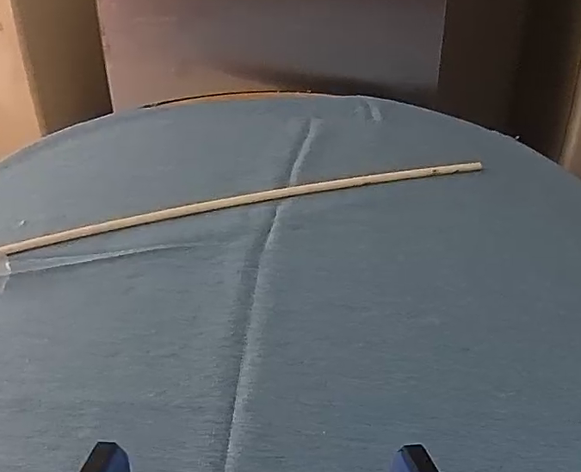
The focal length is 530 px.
[request] Which is more close to camera, the surface at (565, 430) or the surface at (207, 213)?
A) the surface at (565, 430)
B) the surface at (207, 213)
[reply] A
[request] closer one? the surface at (445, 8) / the surface at (386, 220)
A) the surface at (386, 220)
B) the surface at (445, 8)
[reply] A
[request] At what distance from the camera does the surface at (432, 24) appear?
A) 72 cm
B) 122 cm
C) 43 cm
[reply] A
[request] How far is the surface at (229, 83) from where the picture was taken?
A) 160 cm
B) 86 cm
[reply] B
[request] depth from camera for the surface at (305, 27)
A) 39 cm
B) 77 cm
[reply] B
[request] The surface at (386, 220) and the surface at (229, 83): distance?
A) 28 cm
B) 17 cm
C) 47 cm
[reply] C
